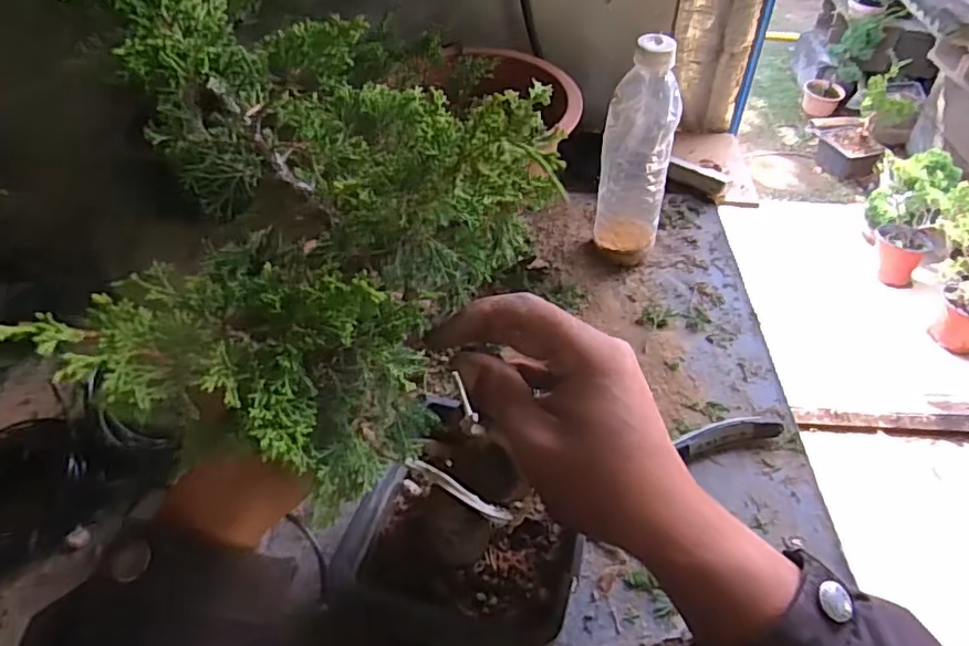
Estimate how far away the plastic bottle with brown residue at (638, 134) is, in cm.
55.2
